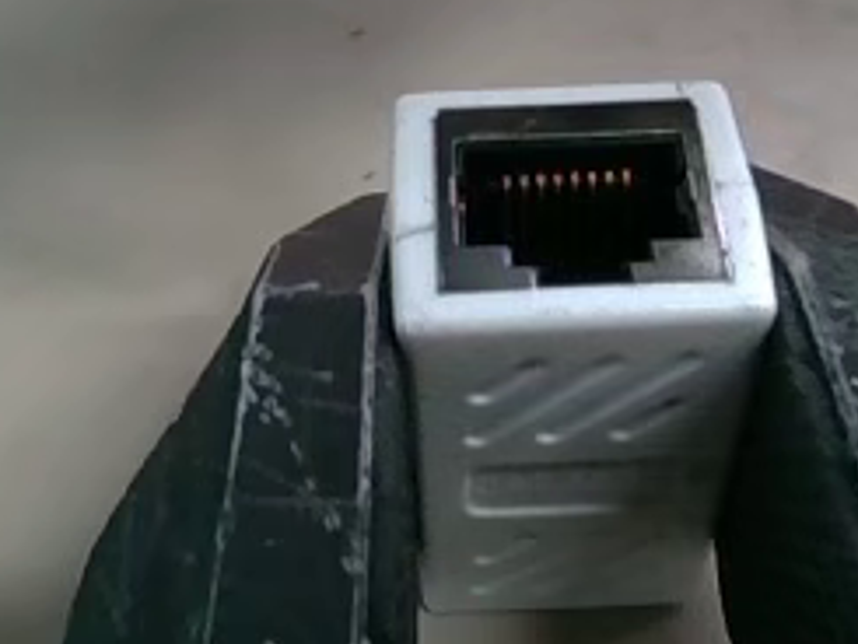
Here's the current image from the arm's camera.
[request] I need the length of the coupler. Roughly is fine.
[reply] 3 cm
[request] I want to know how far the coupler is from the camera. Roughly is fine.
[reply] 7 cm
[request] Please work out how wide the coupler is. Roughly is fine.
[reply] 2 cm
